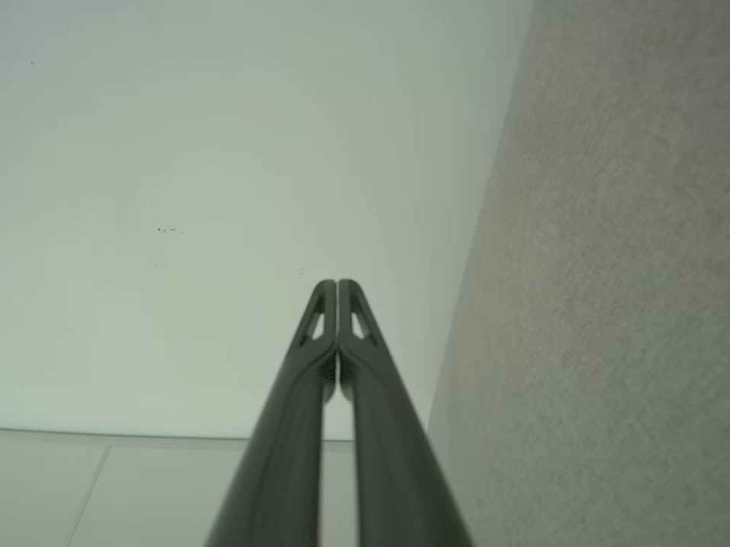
<question>Estimate the distance between the camera and pixel (514, 504).
[A] 0.295 metres [B] 0.632 metres [C] 0.138 metres</question>
<answer>[A] 0.295 metres</answer>
<question>Work out how far pixel (280, 33) is from the camera's viewpoint.
[A] 0.844 metres [B] 0.409 metres [C] 0.199 metres [D] 0.096 metres</question>
<answer>[B] 0.409 metres</answer>
<question>Which is further into the scene, pixel (41, 270) or pixel (537, 158)?
[A] pixel (41, 270) [B] pixel (537, 158)</question>
<answer>[A] pixel (41, 270)</answer>
